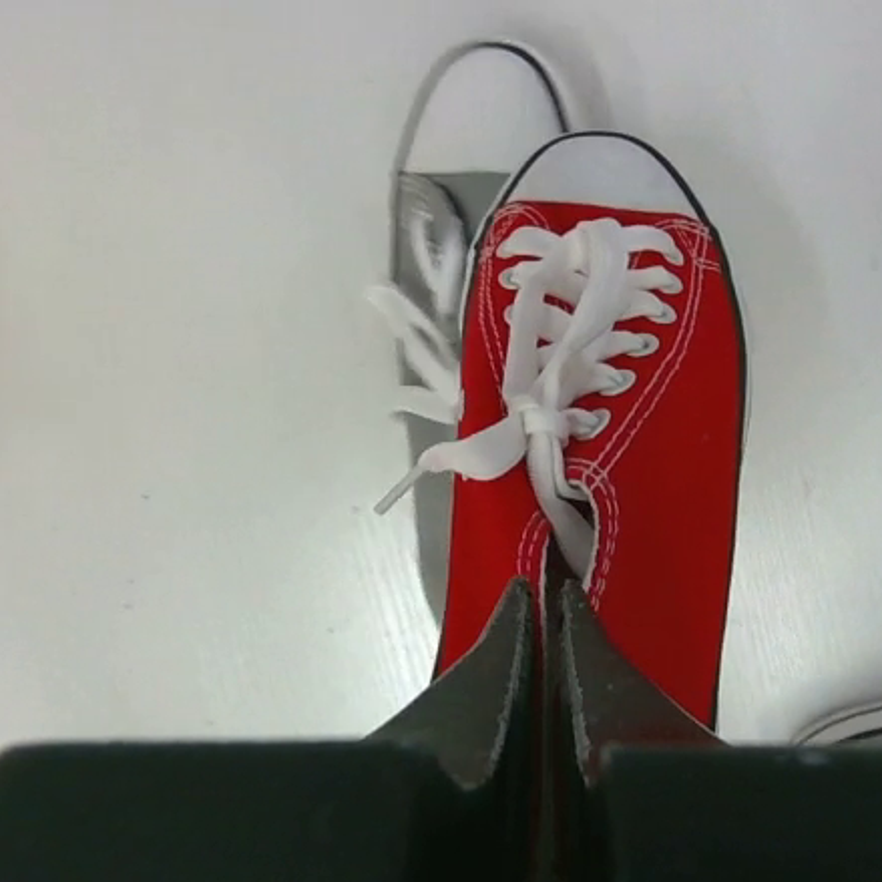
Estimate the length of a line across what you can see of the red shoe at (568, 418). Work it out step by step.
True span ~ 7.0 cm
Edge pixels: (463, 406), (741, 438)
Span in pixels = sqrt((741 - 463)**2 + (438 - 406)**2) = 280 px
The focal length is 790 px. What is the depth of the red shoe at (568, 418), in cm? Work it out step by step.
Distance from the camera = focal length * true span / span in pixels = 790 * 7.0 / 280 = 19.8 cm
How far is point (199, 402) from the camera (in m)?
0.372
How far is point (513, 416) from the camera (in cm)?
18.3
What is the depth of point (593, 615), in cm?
12.1
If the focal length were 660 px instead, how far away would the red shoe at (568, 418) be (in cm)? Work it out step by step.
Distance from the camera = focal length * true span / span in pixels = 660 * 7.0 / 280 = 16.5 cm
